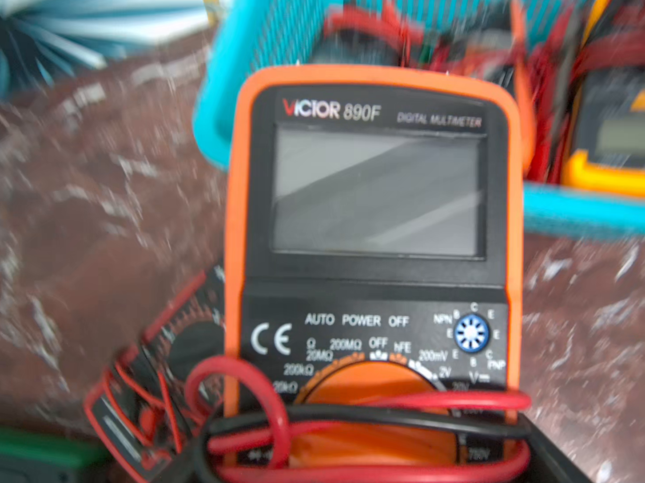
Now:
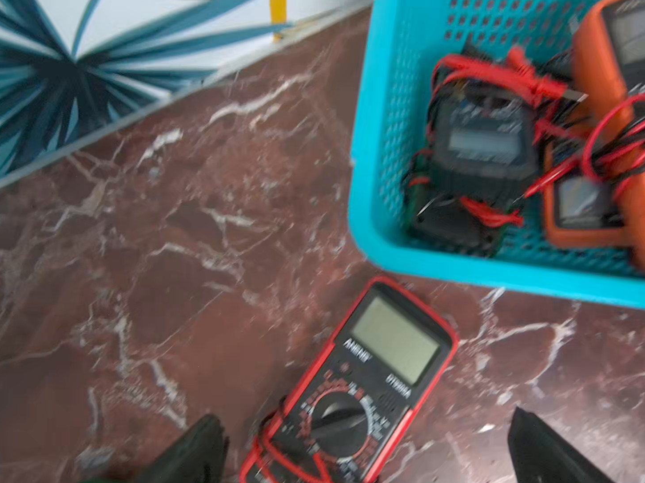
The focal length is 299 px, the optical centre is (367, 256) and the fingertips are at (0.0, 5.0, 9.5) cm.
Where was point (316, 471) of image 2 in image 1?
[160, 393]
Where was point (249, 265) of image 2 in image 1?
[148, 211]
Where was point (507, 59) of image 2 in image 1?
[385, 8]
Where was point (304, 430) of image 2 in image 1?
[162, 355]
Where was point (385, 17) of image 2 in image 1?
out of view
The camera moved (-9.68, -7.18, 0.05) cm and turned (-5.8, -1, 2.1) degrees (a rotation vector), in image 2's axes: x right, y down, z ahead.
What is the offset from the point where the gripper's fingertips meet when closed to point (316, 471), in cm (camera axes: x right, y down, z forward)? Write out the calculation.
Same point in image 1: (160, 393)
Lens distortion: small
With the camera's turn undone = (160, 393) rotated by (5.8, 1, -2.1) degrees = (180, 363)
Disparity in x = 180 - 316 = -136 px
Pixels from centre = 180 - 367 = -187 px
Depth = (focal length · move right - pixels from centre · move ahead) / disparity = (299 · (-9.68) - (-187) · 0.05) / (-136) = (-2894.32 - (-9.35)) / (-136) = -2884.97 / (-136) = 21.2 cm
Right of the camera ≈ -3.6 cm
Down from the camera ≈ 14.3 cm
From the fingertips = (right, down, depth) - fingertips = (-3.6, 14.3, 21.2) - (0.0, 5.0, 9.5) = (-3.6, 9.3, 11.7) cm
Is that point where the fingertips would close? no
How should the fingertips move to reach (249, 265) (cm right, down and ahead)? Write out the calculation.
Same point in image 1: (148, 211)
Lens distortion: small
With the camera's turn undone = (148, 211) rotated by (5.8, 1, -2.1) degrees = (150, 188)
Disparity in x = 150 - 249 = -99 px
Pixels from centre = 150 - 367 = -217 px
Depth = (focal length · move right - pixels from centre · move ahead) / disparity = (299 · (-9.68) - (-217) · 0.05) / (-99) = (-2894.32 - (-10.85)) / (-99) = -2883.47 / (-99) = 29.1 cm
Right of the camera = (x - centre x) · depth / focal length = (249 - 367) · 29.1 / 299 = -11.5 cm
Down from the camera = (y - centre y) · depth / focal length = (265 - 256) · 29.1 / 299 = 0.9 cm
From the fingertips = (right, down, depth) - fingertips = (-11.5, 0.9, 29.1) - (0.0, 5.0, 9.5) = (-11.5, -4.1, 19.6) cm
Is that point where the fingertips would close? no
